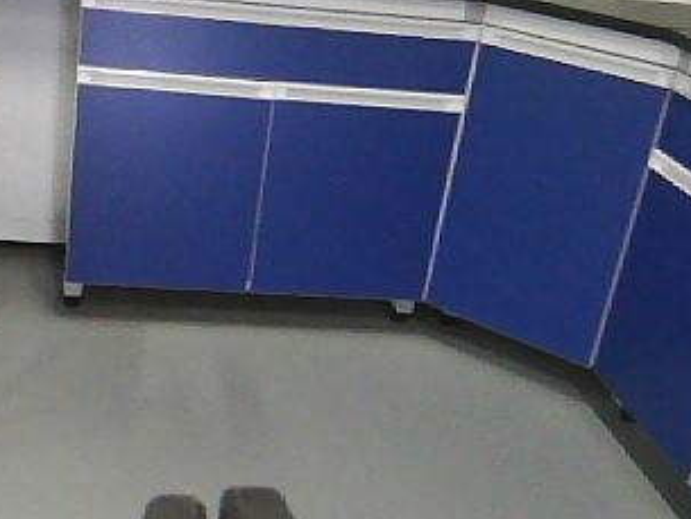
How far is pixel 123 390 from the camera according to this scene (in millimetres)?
2068

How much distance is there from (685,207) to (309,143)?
0.72 m

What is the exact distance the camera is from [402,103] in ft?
7.49

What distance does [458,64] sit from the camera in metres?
2.28

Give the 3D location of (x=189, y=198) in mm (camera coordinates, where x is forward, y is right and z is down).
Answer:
(2274, -320, -127)

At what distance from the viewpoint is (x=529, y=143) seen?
7.431 ft

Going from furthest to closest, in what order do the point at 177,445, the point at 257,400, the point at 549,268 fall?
the point at 549,268 → the point at 257,400 → the point at 177,445

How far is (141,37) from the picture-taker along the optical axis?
212.2 cm

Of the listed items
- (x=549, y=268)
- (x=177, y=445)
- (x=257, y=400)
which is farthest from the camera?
(x=549, y=268)

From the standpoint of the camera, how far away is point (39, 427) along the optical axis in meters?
1.92

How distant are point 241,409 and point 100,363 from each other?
1.013 ft

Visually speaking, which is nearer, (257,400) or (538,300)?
(257,400)

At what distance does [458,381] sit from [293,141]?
594mm

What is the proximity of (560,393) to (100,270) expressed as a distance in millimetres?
977

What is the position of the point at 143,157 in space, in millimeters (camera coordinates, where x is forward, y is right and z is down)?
(2221, -404, -206)

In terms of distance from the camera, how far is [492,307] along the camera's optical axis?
2409mm

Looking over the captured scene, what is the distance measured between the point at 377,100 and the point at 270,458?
769 millimetres

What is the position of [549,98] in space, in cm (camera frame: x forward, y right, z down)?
(222.0, 38.6, -30.8)

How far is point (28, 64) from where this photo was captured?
2397 millimetres

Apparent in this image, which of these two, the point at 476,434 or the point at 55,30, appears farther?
the point at 55,30

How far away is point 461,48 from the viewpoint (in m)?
2.26

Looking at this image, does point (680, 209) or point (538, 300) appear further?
point (538, 300)

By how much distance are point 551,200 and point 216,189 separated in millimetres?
666
